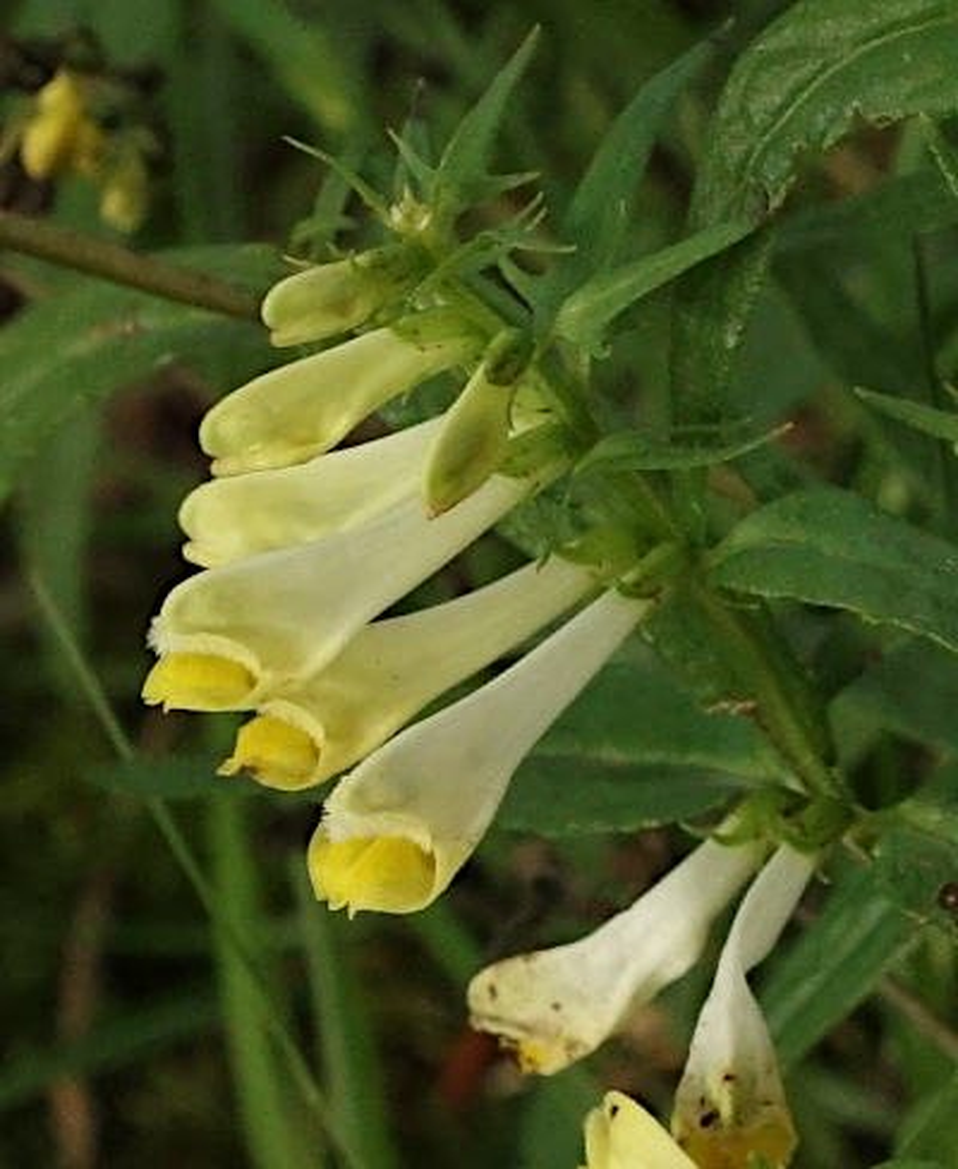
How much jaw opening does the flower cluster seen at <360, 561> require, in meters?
Looks like 0.021 m.
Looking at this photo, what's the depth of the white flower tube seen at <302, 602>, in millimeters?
The white flower tube seen at <302, 602> sits about 109 mm away.
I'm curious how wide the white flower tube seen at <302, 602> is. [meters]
Best guess: 0.004 m.
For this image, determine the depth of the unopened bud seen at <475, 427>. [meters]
Depth: 0.105 m.
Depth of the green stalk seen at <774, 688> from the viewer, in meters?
Roughly 0.119 m from the viewpoint.
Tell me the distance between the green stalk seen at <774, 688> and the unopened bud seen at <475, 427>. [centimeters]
They're about 2.0 cm apart.
